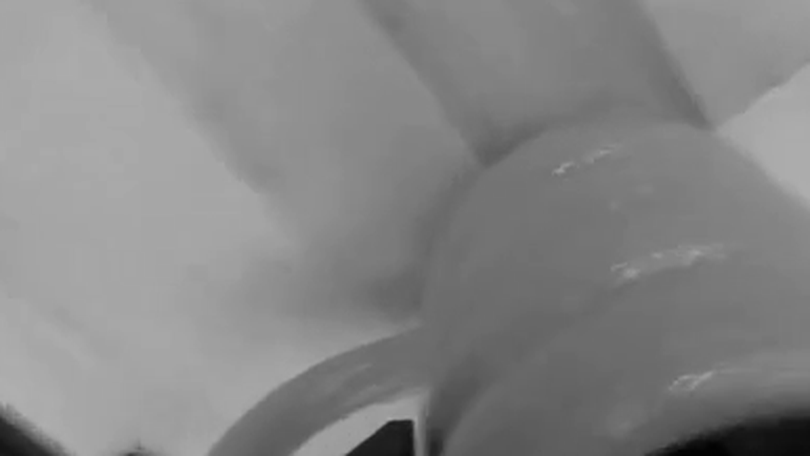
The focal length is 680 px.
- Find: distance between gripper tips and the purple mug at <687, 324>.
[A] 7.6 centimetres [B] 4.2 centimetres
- B
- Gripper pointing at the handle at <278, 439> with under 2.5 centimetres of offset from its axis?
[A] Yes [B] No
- B
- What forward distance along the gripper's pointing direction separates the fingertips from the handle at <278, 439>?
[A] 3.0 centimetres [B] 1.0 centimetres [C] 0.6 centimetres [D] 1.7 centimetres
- A
